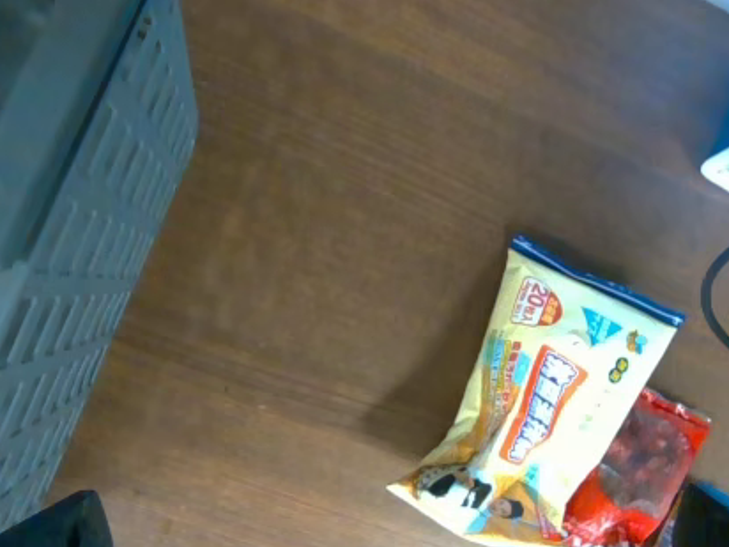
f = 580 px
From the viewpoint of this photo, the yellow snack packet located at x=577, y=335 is 41.5 centimeters away.
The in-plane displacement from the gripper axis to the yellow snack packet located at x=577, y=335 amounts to 13.0 centimeters right and 12.2 centimeters down.
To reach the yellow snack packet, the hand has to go right.
